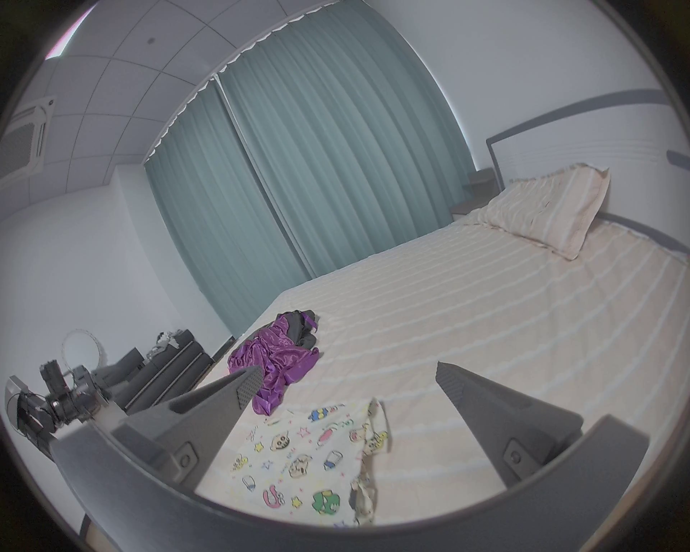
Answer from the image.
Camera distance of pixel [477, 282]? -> 50.9 cm
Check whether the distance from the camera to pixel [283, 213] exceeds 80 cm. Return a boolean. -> true
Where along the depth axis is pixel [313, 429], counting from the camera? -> 30.7 cm
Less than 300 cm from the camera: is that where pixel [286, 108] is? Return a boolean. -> true
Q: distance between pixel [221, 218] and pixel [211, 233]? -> 24.3 cm
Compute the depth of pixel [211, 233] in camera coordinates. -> 177.7 cm
